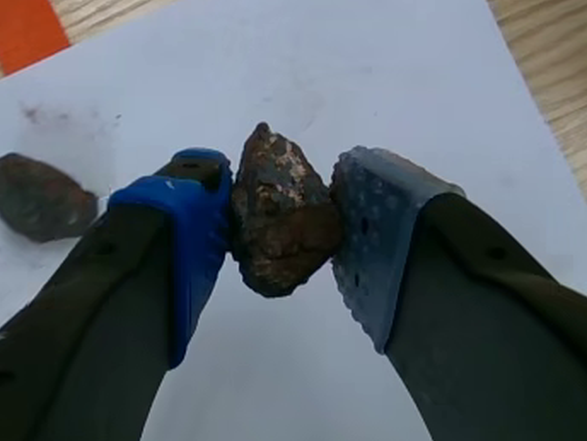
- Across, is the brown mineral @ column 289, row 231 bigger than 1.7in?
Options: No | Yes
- No
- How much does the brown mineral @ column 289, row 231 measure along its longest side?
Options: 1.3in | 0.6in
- 1.3in
